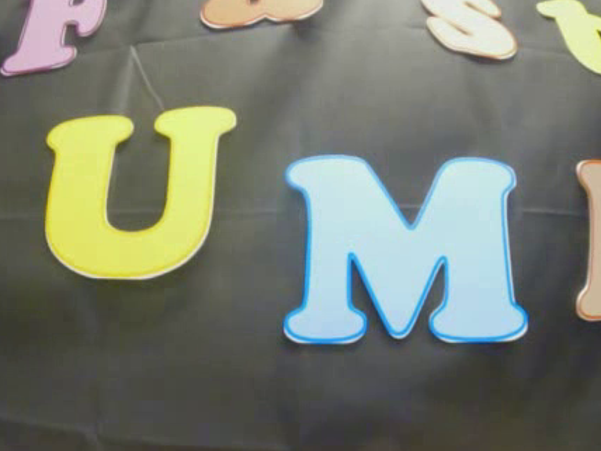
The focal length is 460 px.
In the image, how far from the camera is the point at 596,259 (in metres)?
0.726

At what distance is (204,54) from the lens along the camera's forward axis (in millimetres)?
852

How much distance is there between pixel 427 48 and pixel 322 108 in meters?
0.292

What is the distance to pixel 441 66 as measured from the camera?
32.78 inches

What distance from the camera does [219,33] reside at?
869mm

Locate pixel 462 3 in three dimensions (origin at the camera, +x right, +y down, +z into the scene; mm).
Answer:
(398, -600, 893)

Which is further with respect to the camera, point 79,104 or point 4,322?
point 79,104

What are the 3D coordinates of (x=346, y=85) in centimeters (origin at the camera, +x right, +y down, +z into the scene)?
(9.3, -30.4, 81.8)

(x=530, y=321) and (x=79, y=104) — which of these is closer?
(x=530, y=321)

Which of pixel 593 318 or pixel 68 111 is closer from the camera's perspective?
pixel 593 318

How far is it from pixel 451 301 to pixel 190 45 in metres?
0.753

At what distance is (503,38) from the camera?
86.3 centimetres

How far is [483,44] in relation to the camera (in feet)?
2.808

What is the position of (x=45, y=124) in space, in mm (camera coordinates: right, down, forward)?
(-513, -258, 806)

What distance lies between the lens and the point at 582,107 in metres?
0.820

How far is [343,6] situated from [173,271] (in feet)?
2.407

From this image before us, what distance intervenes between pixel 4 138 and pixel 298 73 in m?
0.627

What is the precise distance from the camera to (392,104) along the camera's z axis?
0.805m

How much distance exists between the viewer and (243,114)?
805mm

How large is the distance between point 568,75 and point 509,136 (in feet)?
0.995

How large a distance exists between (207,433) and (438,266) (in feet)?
1.615
